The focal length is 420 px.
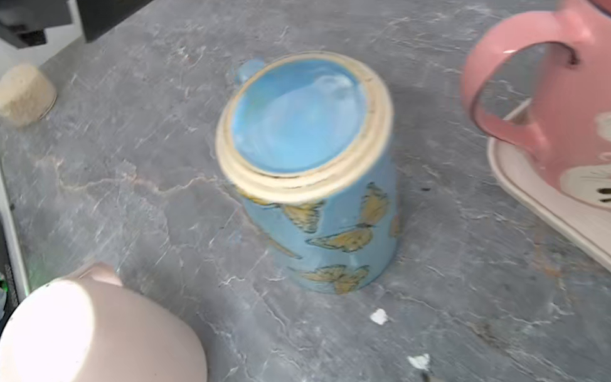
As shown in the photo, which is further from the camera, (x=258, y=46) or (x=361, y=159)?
(x=258, y=46)

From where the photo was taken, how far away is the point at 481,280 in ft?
0.87

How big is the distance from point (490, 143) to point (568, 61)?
8.4 cm

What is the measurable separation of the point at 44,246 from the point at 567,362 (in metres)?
0.37

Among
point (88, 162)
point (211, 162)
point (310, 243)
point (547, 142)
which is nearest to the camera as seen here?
point (310, 243)

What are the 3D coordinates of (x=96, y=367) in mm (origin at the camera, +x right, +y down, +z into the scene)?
(-94, 74, 180)

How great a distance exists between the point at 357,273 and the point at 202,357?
4.29 inches

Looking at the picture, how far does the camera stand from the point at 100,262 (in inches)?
12.28

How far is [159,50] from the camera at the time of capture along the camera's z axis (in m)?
0.43

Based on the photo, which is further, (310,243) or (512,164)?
(512,164)

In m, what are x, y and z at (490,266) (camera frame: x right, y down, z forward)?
(0.102, 0.040, 0.267)

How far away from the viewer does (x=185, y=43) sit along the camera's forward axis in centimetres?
43.1

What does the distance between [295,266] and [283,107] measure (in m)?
0.09

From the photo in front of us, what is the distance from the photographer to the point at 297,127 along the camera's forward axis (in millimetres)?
195

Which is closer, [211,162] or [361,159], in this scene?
[361,159]

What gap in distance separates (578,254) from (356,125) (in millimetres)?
155

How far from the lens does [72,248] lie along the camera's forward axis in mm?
331

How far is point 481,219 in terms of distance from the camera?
0.923 ft

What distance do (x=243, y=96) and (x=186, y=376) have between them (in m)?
0.15

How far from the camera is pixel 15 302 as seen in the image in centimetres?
30.7

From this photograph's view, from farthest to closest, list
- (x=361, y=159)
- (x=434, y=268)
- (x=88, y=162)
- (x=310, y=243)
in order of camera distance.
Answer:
(x=88, y=162)
(x=434, y=268)
(x=310, y=243)
(x=361, y=159)

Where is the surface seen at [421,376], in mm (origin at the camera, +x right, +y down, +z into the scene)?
(59, 92, 245)

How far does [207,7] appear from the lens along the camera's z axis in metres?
0.45
